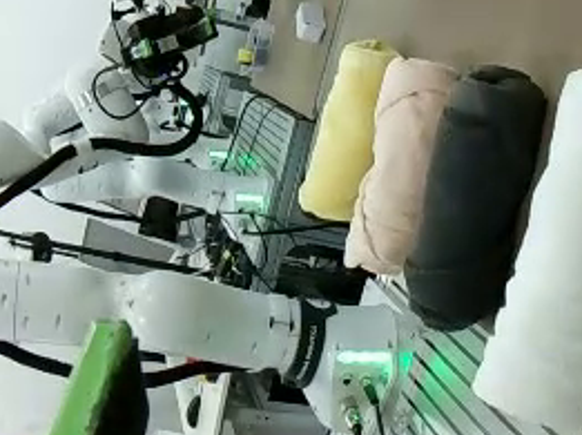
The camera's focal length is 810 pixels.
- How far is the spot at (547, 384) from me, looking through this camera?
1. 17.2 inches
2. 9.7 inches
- 1. 17.2 inches
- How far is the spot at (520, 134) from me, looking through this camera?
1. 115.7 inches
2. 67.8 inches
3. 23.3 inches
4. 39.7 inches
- 3. 23.3 inches
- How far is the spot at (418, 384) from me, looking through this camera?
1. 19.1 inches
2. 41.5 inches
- 2. 41.5 inches
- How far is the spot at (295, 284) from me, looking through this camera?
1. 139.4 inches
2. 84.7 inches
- 2. 84.7 inches
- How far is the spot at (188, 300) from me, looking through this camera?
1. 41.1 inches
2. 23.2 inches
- 1. 41.1 inches
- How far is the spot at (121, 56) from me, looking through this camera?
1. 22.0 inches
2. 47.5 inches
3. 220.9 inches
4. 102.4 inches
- 2. 47.5 inches
